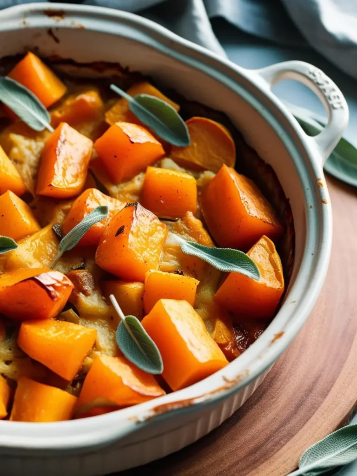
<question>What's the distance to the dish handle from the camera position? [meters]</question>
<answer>approx. 0.515 m</answer>
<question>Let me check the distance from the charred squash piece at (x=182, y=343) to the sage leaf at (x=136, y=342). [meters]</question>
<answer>approx. 0.022 m</answer>
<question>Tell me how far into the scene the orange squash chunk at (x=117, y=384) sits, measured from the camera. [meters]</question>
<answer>approx. 0.427 m</answer>
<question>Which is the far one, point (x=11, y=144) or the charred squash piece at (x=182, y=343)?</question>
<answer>point (x=11, y=144)</answer>
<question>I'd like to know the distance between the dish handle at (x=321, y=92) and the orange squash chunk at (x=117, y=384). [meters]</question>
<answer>approx. 0.202 m</answer>
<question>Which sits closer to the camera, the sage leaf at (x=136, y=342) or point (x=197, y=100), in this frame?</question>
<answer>the sage leaf at (x=136, y=342)</answer>
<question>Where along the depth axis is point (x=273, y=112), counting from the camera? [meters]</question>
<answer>approx. 0.521 m</answer>
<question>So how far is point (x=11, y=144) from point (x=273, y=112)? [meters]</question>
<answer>approx. 0.151 m</answer>
